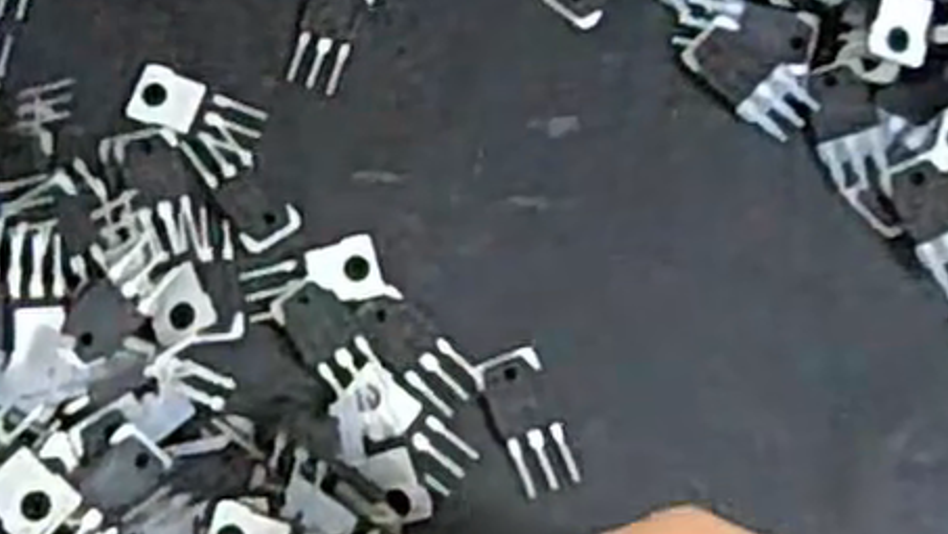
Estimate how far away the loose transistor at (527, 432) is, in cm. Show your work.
Edge pixels: (499, 354), (552, 496)
Actual size ≈ 3.6 cm
Size in pixels = sqrt((552 - 499)^2 + (496 - 354)^2) = 152 px
Focal length ≈ 1440 px
Distance from the camera = focal length * actual size / size in pixels = 1440 * 3.6 / 152 = 34.1 cm
